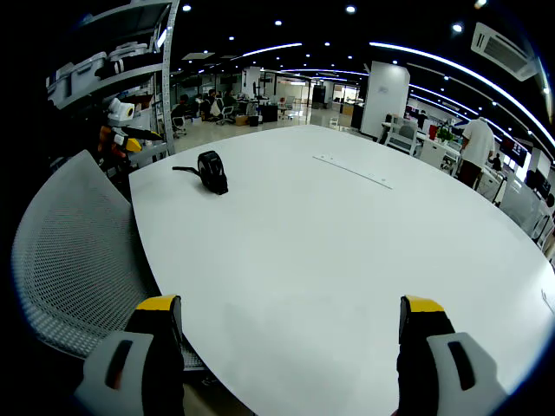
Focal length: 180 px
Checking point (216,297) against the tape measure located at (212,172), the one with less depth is point (216,297).
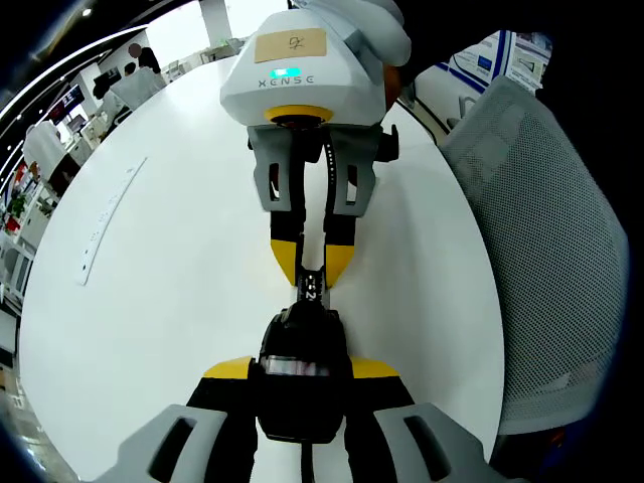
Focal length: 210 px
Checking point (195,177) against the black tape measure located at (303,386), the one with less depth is the black tape measure located at (303,386).
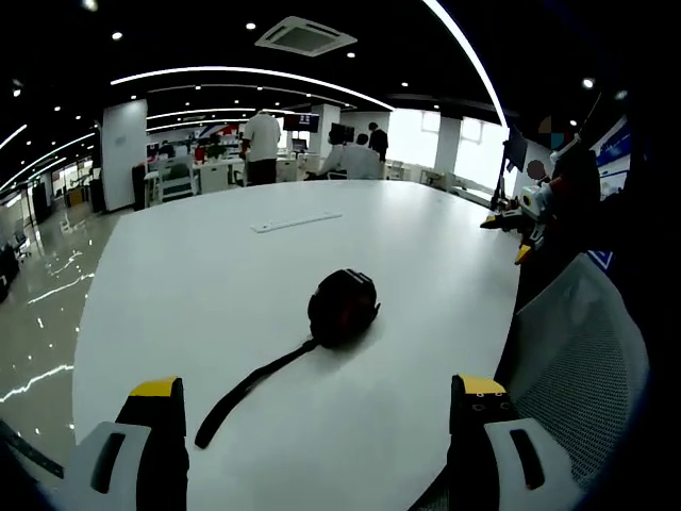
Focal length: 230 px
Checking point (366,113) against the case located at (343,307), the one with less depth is the case located at (343,307).
